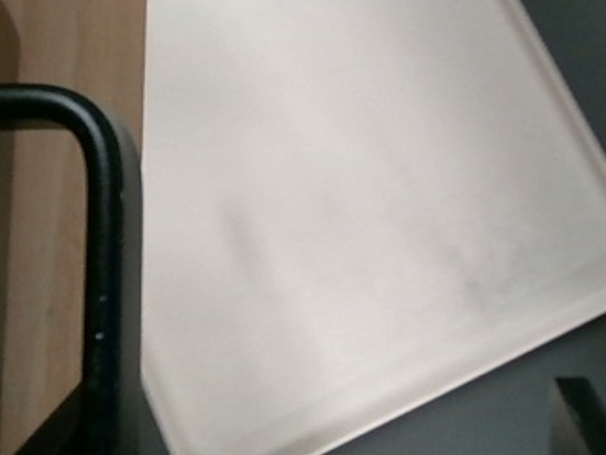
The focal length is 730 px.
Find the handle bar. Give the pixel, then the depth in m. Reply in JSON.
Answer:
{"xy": [104, 252], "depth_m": 0.136}

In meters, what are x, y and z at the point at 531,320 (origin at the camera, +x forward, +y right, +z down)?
(0.387, 0.123, 0.050)

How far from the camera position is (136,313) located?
139 mm

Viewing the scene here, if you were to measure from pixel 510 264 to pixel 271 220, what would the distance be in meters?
0.134

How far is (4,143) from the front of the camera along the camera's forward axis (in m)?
0.166

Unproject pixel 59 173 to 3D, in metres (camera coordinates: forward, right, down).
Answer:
(0.192, -0.062, -0.014)

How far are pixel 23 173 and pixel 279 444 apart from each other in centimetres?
26.8

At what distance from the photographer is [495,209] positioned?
1.289 feet

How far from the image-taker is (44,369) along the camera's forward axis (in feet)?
0.602

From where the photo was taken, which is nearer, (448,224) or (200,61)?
(448,224)

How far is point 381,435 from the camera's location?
0.398m

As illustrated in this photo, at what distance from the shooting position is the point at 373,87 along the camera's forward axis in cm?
40.6

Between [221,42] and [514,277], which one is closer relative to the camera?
[514,277]

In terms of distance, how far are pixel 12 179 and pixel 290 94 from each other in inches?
10.17

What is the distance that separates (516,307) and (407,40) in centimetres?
16.1

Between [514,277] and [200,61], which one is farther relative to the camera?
[200,61]

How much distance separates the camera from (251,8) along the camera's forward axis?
419 millimetres

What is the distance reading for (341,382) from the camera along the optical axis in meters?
0.402
